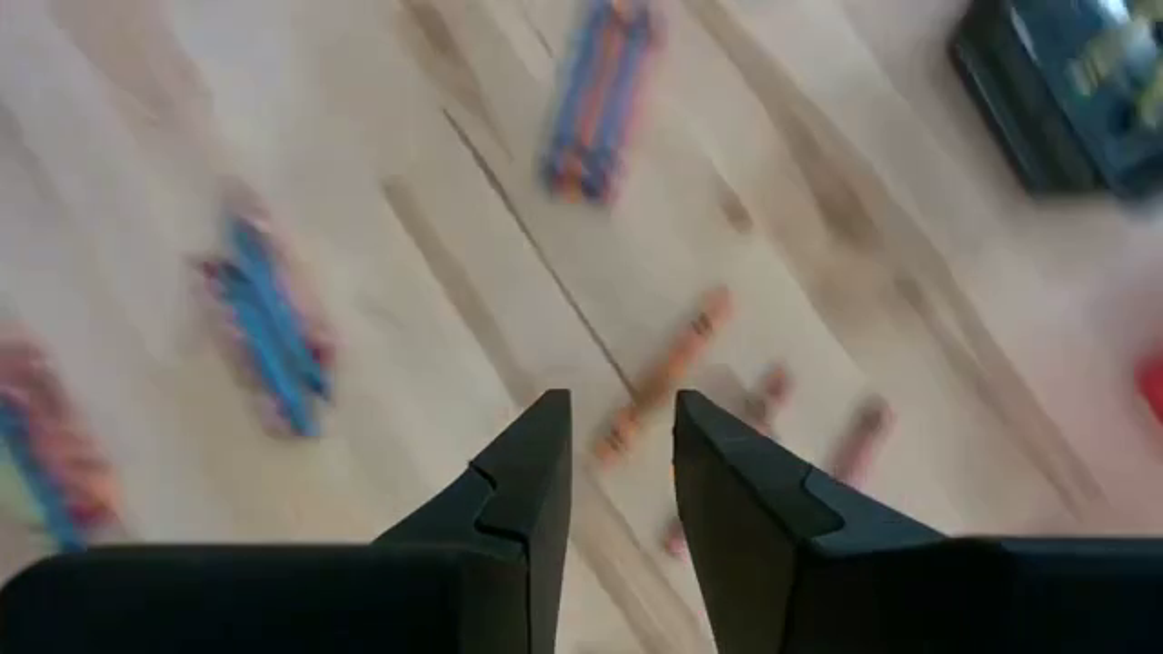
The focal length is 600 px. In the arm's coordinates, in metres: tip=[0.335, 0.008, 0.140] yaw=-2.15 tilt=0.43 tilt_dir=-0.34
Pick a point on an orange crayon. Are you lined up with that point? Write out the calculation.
Orange crayon: pixel (664, 373)
Spot straight below the gripper: (638, 388)
Offset right in the picture ≈ 0.011 m
Offset up in the picture ≈ 0.007 m
Picture right, in the arm's axes = (cos(yaw), sin(yaw)) = (cos(-2.15), sin(-2.15)) = (-0.547, -0.837)
Picture up, in the arm's axes = (-sin(yaw), cos(yaw)) = (0.837, -0.547)
Move = offset right * picture right + offset up * picture up = 0.011 * (-0.547, -0.837) + 0.007 * (0.837, -0.547) = (0.000, -0.013) m
New position = tip + move = (0.335, 0.008) + (0.000, -0.013) = (0.335, -0.005) m
Length of the move = sqrt(0.000^2 + (-0.013)^2) = 0.013 m
Lined up (within 0.02 m)? 0.013 < 0.02, so yes
